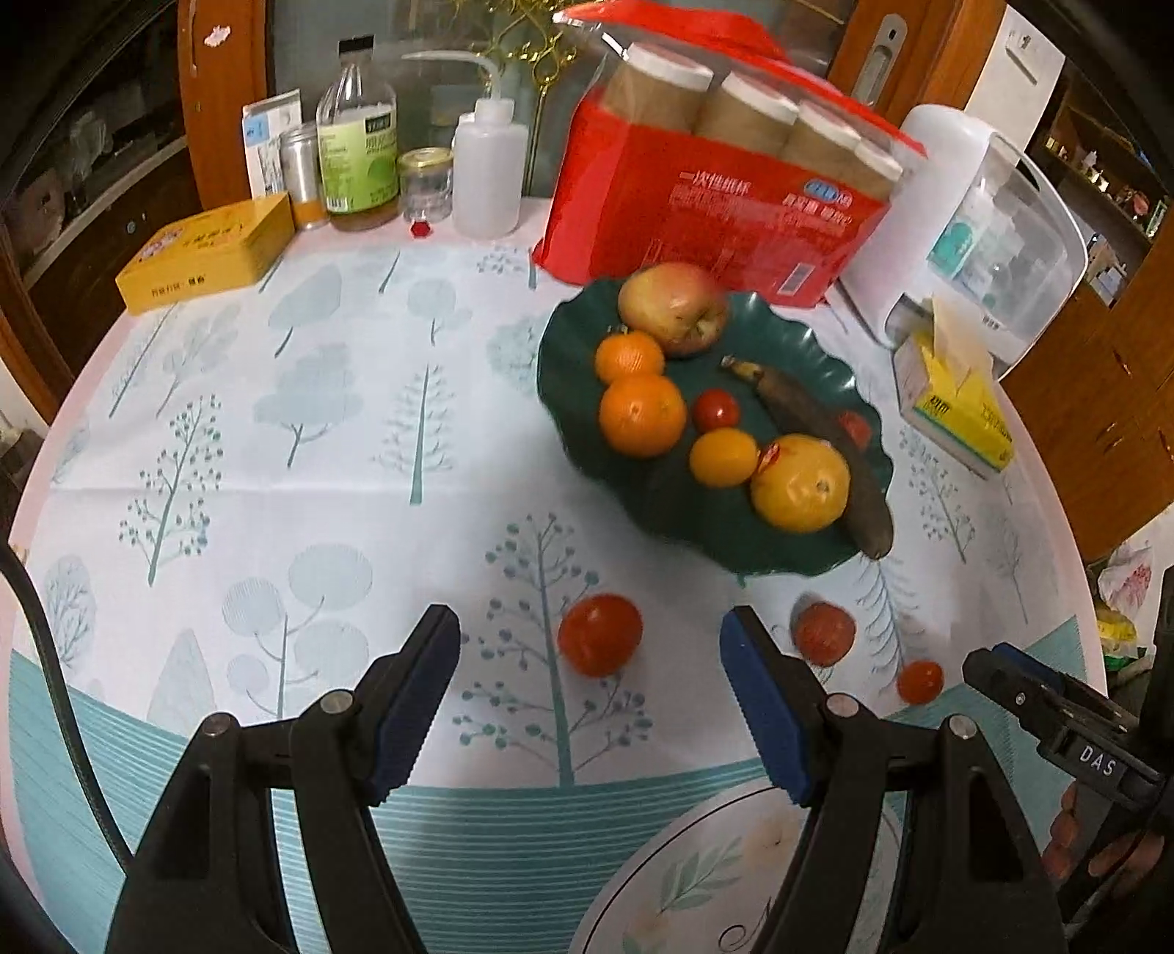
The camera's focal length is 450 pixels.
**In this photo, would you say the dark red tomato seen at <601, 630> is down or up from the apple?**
Down

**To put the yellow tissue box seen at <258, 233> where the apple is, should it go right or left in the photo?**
Right

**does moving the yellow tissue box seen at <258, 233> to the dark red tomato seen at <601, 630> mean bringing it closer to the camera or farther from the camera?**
Closer

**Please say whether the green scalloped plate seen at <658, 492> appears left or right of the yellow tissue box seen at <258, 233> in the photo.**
Right

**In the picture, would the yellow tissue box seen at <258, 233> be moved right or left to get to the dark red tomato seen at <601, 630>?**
Right

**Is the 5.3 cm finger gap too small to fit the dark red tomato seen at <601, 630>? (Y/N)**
N

